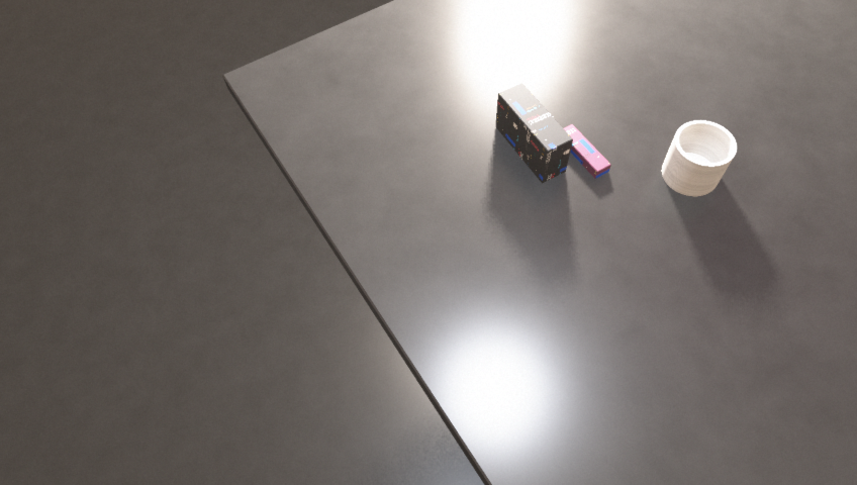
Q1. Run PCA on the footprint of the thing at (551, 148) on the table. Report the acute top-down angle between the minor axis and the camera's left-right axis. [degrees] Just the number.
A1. 25

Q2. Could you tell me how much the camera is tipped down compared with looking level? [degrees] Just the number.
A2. 58

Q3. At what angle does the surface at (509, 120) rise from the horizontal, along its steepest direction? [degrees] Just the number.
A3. 90

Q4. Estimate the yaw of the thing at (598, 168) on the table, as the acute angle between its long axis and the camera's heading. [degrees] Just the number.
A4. 27

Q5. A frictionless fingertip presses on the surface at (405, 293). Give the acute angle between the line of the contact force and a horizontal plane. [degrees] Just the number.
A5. 90

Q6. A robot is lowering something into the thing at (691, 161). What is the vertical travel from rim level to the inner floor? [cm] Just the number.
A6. 5.0

